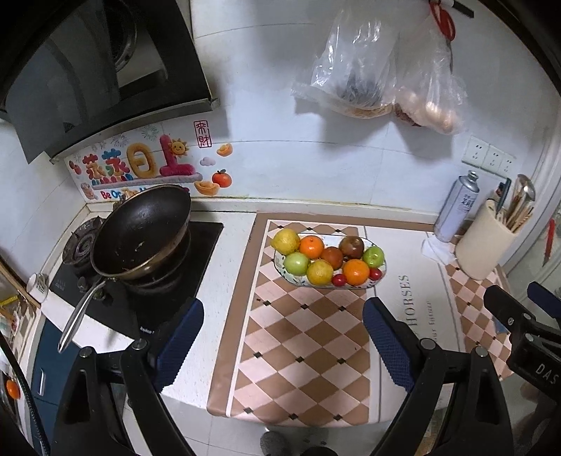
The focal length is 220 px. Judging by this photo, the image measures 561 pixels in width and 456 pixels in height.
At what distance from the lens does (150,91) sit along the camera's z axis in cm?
32.4

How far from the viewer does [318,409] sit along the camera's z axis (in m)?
0.301

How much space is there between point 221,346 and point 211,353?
1.07 inches

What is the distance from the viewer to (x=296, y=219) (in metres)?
0.642

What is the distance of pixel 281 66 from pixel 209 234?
1.605ft

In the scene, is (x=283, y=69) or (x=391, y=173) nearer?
(x=283, y=69)

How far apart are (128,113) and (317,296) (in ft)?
2.119

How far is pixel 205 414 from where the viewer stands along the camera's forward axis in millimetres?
295

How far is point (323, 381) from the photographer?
341mm

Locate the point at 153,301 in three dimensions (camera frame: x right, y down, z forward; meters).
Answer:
(-0.325, 0.160, 0.458)

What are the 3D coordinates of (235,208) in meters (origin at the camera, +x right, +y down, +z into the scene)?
(-0.149, -0.093, 0.672)

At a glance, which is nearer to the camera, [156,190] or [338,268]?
[338,268]

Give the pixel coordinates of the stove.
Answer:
(147, 291)

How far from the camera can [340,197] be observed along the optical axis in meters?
0.614

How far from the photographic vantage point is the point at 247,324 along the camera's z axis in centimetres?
43.1

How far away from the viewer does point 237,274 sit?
1.704 ft

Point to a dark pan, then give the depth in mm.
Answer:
[140, 233], 531 mm

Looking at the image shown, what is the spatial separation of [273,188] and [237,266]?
0.249 metres

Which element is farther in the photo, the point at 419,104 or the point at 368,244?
the point at 368,244
